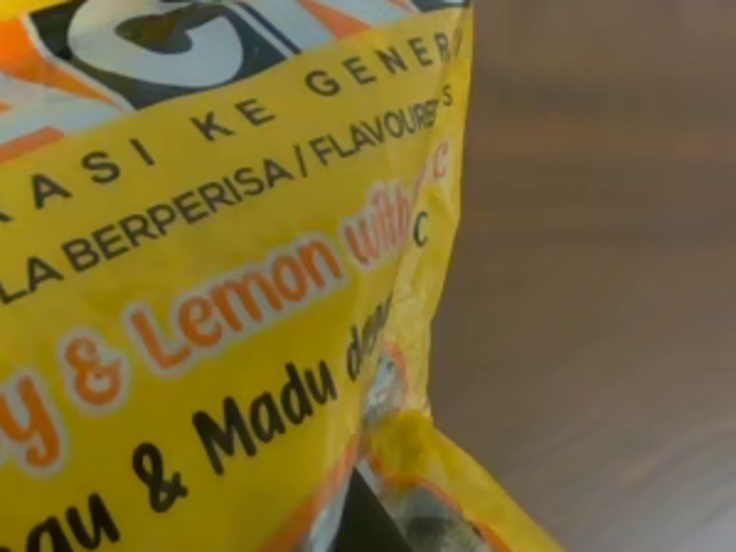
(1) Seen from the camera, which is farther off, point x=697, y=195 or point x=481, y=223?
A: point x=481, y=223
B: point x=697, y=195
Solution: B
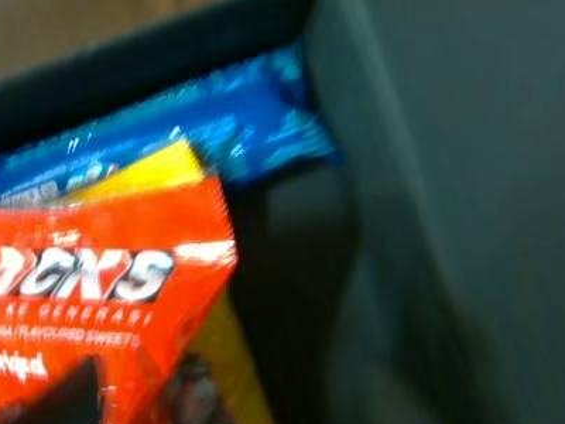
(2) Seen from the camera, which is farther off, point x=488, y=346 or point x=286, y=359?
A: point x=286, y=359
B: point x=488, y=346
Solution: A
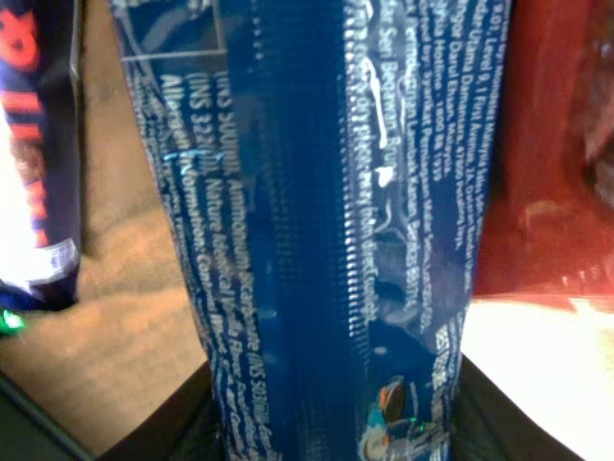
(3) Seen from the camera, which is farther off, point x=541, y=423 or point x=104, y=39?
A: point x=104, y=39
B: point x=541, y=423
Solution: B
